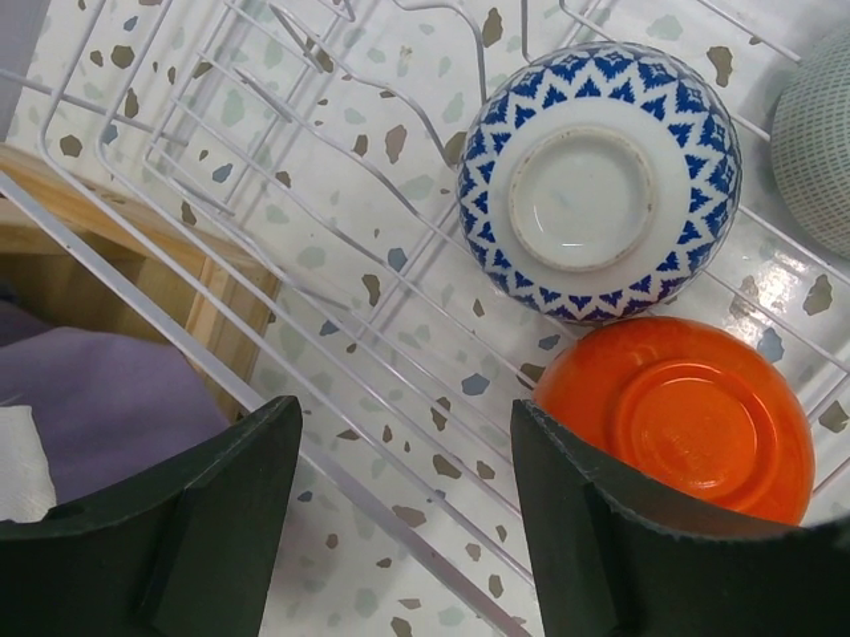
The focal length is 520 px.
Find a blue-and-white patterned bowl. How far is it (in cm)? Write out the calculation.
Position in the image: (600, 175)
Edges: (471, 245), (728, 116)
Span in the image = sqrt((728 - 471)^2 + (245 - 116)^2) = 288 px
Physical span: about 10.3 cm
Distance = focal length * physical span / span in the image = 520 * 10.3 / 288 = 18.6 cm
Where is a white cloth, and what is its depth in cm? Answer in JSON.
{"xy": [28, 494], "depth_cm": 14.6}
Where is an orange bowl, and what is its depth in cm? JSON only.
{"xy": [668, 394], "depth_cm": 17.3}
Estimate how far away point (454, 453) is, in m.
0.29
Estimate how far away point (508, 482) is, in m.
0.29
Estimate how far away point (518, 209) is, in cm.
18.2
